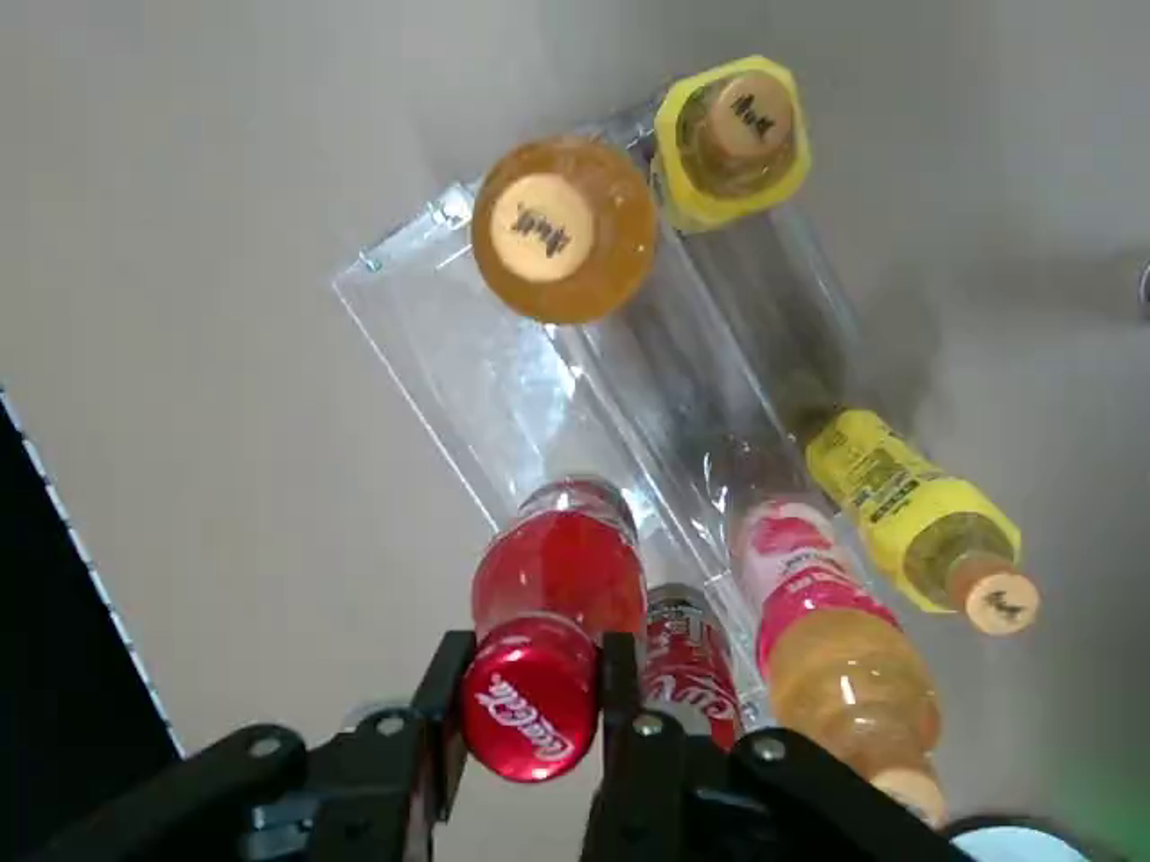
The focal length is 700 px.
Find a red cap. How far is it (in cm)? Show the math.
Location: (529, 683)
Edge pixels: (530, 616), (530, 780)
Apparent span = 780 − 616 = 164 px
Actual span ≈ 3.2 cm
Distance = focal length × actual span / apparent span = 700 × 3.2 / 164 = 13.7 cm
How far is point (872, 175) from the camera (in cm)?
44.9
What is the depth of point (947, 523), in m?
0.322
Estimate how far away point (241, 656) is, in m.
0.599
